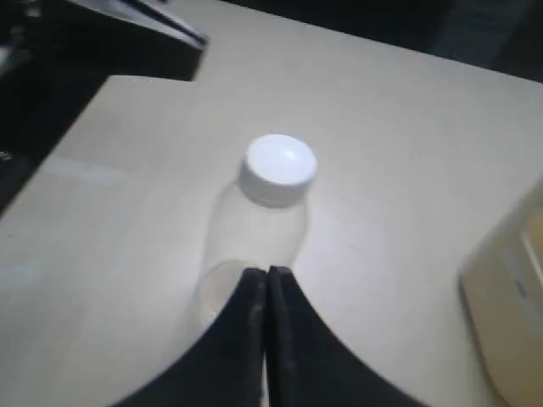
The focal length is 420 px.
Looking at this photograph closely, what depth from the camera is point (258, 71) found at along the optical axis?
1.749 feet

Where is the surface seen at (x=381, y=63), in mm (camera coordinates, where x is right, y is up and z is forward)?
(158, 174, 599)

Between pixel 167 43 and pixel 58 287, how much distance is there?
210mm

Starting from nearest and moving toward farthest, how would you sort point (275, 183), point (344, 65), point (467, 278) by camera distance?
1. point (275, 183)
2. point (467, 278)
3. point (344, 65)

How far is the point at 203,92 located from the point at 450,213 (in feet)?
0.99

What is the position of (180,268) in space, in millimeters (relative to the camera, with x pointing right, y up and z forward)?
(-72, -66, 334)

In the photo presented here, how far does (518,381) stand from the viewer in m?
0.28

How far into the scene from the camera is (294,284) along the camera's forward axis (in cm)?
10.4

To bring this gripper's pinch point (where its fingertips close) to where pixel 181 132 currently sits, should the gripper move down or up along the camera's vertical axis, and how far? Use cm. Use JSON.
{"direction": "up", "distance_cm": 8.7}

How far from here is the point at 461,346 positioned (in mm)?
333

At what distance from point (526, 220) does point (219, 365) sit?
297mm

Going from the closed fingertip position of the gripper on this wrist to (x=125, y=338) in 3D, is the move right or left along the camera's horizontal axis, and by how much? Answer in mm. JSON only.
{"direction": "left", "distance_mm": 99}

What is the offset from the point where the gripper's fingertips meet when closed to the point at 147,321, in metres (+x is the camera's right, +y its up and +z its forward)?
(-0.088, -0.066, 0.181)

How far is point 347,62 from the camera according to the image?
0.58 meters

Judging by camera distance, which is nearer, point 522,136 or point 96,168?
point 96,168

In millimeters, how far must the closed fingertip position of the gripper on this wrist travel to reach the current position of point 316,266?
244

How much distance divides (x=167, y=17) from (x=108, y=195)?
214mm

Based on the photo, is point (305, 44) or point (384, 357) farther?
point (305, 44)

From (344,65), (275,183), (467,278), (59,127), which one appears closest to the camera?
(275,183)

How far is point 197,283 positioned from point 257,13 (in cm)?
45.5

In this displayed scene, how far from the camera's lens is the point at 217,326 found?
0.276 ft

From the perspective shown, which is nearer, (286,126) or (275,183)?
(275,183)

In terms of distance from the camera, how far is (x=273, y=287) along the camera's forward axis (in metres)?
0.10

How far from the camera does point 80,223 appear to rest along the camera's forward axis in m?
0.34

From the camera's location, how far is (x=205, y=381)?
65 millimetres

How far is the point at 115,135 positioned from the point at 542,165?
1.611ft

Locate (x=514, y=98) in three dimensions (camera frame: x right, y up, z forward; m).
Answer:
(0.346, 0.123, 0.600)
